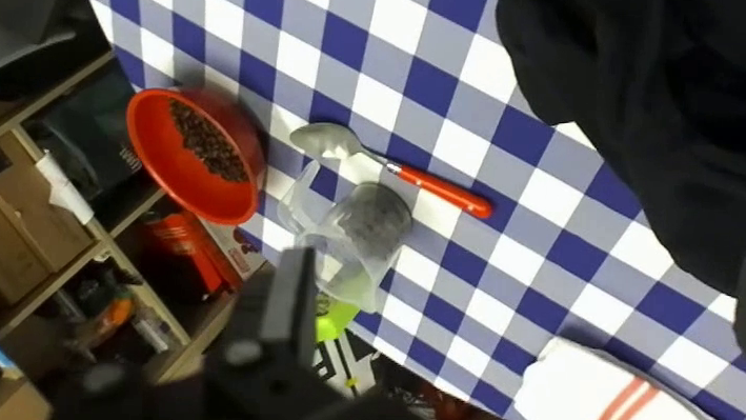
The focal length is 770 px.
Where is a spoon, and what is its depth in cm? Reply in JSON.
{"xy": [323, 140], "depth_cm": 69.0}
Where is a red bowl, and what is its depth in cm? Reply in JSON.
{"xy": [221, 200], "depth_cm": 81.2}
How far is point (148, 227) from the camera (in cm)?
197.6
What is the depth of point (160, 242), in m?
2.00
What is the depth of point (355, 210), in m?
0.68
